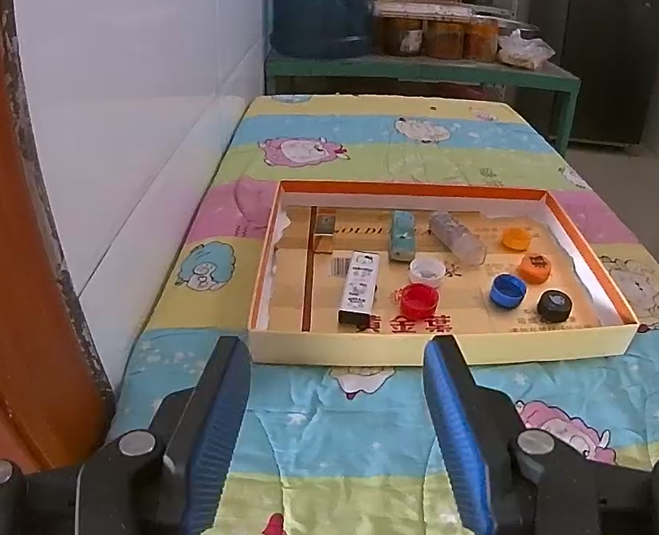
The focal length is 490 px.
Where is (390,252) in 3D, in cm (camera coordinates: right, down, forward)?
(5.5, -1.3, 44.1)

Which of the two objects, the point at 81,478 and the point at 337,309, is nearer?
the point at 81,478

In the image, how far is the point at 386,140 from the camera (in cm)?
69.8

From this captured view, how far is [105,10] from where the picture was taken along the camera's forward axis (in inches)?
10.84

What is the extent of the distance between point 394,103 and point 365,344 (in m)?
0.64

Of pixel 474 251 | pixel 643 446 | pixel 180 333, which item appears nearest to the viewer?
pixel 643 446

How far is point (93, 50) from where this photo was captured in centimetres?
26.8

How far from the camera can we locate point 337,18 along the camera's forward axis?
108.0 centimetres

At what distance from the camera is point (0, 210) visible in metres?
0.20

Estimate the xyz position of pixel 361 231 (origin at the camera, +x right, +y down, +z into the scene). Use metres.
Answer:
(0.032, -0.036, 0.492)

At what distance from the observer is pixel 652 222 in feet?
5.17

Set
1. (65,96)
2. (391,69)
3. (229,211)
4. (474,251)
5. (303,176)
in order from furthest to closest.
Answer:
(391,69)
(303,176)
(229,211)
(474,251)
(65,96)

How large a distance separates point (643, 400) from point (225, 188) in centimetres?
48.1

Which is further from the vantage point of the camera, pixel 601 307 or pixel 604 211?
pixel 604 211

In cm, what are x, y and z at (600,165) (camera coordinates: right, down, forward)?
(123.8, -44.5, 197.8)

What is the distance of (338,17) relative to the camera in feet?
3.54

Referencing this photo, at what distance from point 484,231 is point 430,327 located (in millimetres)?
162

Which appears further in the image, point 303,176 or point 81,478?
point 303,176

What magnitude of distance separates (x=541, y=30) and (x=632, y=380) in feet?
7.09

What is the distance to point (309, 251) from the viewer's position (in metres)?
0.45

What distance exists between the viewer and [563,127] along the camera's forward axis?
1.18 meters

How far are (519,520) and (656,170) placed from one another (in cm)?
250.0

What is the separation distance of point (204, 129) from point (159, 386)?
34.9 cm
